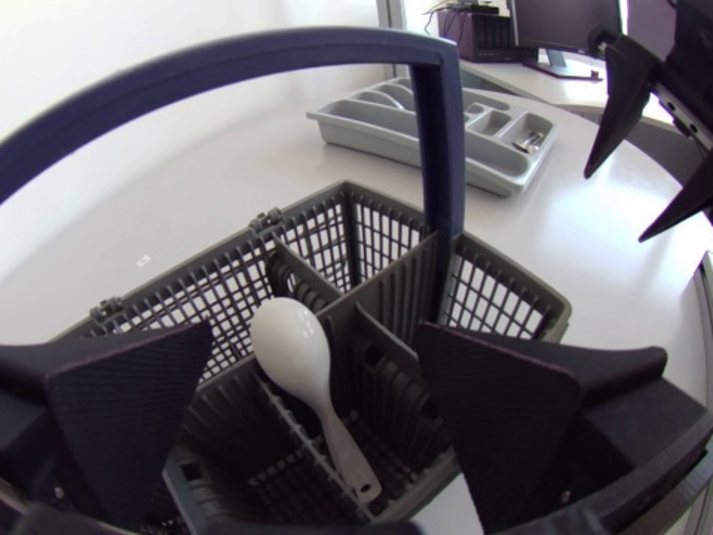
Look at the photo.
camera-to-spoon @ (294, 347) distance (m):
0.113
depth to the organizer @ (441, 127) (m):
0.115
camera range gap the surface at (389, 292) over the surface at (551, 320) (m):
0.027
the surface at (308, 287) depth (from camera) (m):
0.171
